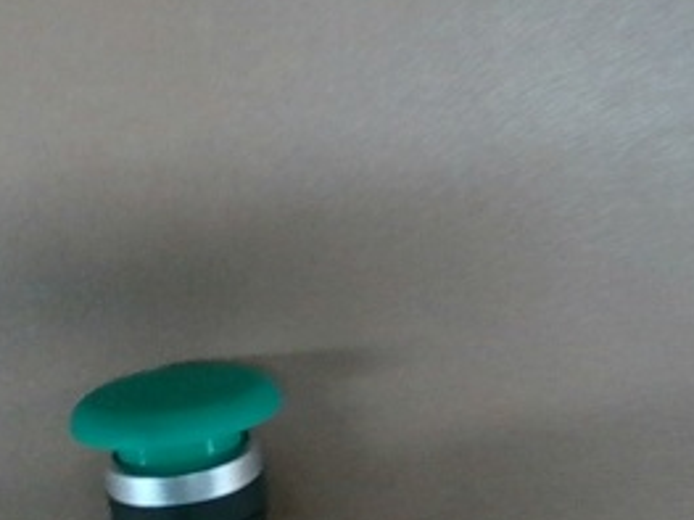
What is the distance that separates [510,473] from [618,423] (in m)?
0.02

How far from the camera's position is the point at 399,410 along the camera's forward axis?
0.21 m

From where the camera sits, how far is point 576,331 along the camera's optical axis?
20.2cm

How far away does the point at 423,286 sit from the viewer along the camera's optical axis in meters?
0.20

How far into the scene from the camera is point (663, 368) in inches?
7.94

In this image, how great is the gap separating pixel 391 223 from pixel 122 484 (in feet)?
0.23

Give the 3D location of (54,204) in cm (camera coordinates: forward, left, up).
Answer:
(20.8, 6.0, 1.1)

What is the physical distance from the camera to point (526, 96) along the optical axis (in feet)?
0.65

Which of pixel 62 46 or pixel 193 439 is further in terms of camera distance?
pixel 62 46

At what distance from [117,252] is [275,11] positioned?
5.7cm

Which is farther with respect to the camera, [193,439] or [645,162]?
[645,162]

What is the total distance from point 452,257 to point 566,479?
5.0 cm

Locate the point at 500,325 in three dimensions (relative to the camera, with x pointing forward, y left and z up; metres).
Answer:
(0.203, -0.030, -0.013)

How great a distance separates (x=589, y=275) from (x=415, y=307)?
3.5 cm

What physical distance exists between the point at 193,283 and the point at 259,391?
0.103 ft

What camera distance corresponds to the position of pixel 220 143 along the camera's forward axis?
204mm

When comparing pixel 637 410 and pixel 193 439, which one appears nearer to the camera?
pixel 193 439

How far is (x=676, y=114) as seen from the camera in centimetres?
19.7

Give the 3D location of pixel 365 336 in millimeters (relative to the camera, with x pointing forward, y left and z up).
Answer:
(205, -4, -16)

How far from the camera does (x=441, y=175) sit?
7.93 inches

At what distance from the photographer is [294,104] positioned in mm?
202
